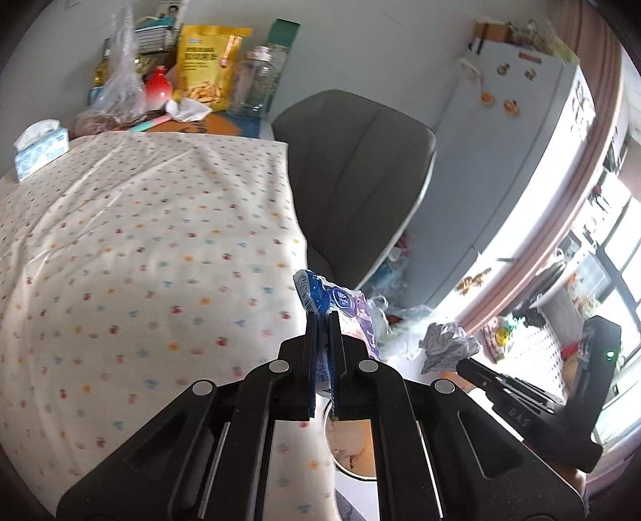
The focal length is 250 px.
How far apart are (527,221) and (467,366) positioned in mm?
915

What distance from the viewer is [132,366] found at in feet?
0.40

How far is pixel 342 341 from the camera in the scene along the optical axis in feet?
0.30

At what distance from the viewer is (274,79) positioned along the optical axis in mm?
660

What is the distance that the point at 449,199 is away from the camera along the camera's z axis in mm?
907

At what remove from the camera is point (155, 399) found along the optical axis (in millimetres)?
113

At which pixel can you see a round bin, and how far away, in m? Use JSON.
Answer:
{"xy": [353, 453], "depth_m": 0.527}

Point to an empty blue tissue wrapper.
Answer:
[341,308]

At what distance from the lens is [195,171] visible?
31.9 cm

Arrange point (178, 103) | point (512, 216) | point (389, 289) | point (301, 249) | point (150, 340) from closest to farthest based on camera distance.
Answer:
point (150, 340)
point (301, 249)
point (178, 103)
point (512, 216)
point (389, 289)

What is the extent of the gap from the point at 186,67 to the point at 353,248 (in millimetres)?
704

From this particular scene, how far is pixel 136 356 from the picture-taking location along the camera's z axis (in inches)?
5.01

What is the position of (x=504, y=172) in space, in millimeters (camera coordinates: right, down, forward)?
(646, -295, 649)

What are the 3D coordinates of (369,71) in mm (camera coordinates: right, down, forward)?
(191, -719, 748)

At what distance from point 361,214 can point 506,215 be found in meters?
0.54

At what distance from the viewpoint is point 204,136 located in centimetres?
41.2

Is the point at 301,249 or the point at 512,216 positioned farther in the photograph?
the point at 512,216

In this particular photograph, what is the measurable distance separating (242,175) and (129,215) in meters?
0.18

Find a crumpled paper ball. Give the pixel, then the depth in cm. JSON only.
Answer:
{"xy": [447, 346], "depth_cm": 18.9}

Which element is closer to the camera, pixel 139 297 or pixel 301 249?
pixel 139 297

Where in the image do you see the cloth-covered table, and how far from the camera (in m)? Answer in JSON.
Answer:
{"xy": [140, 240], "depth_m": 0.199}
